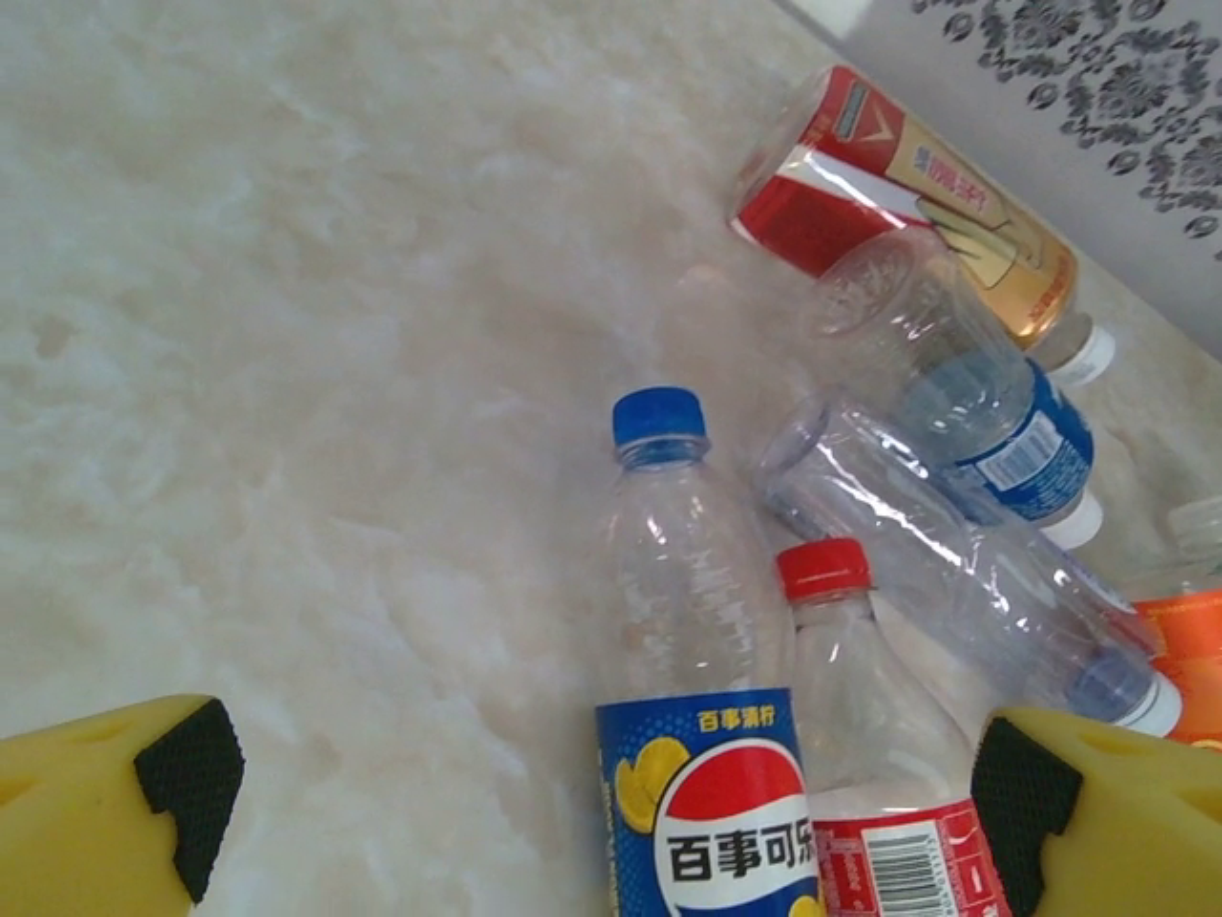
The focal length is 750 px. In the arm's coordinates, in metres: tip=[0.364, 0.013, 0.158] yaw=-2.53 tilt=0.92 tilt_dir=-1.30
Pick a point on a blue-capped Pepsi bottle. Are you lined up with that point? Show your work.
Blue-capped Pepsi bottle: at (707, 765)
Spot straight below the gripper: (401, 759)
Error right in the image ≈ 0.066 m
Error up in the image ≈ -0.001 m
Image right, in the arm's axes = (cos(yaw), sin(yaw)) = (cos(-2.53), sin(-2.53)) = (-0.819, -0.574)
Image up, in the arm's axes = (-sin(yaw), cos(yaw)) = (0.574, -0.819)
Move = error right × image right + error up × image up = 0.066 × (-0.819, -0.574) + (-0.001) × (0.574, -0.819) = (-0.055, -0.037) m
New position = tip + move = (0.364, 0.013) + (-0.055, -0.037) = (0.309, -0.024) m
Length of the move = √((-0.055)² + (-0.037)²) = 0.066 m
Lined up (within 0.02 m)? 0.066 ≥ 0.02, so no
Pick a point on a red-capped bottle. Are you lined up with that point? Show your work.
Red-capped bottle: at (869, 765)
Spot straight below the gripper: (401, 759)
Error right in the image ≈ 0.124 m
Error up in the image ≈ 0.000 m
Image right, in the arm's axes = (cos(yaw), sin(yaw)) = (cos(-2.53), sin(-2.53)) = (-0.819, -0.574)
Image up, in the arm's axes = (-sin(yaw), cos(yaw)) = (0.574, -0.819)
Move = error right × image right + error up × image up = 0.124 × (-0.819, -0.574) + 0.000 × (0.574, -0.819) = (-0.102, -0.071) m
New position = tip + move = (0.364, 0.013) + (-0.102, -0.071) = (0.262, -0.058) m
Length of the move = √((-0.102)² + (-0.071)²) = 0.124 m
Lined up (within 0.02 m)? 0.124 ≥ 0.02, so no
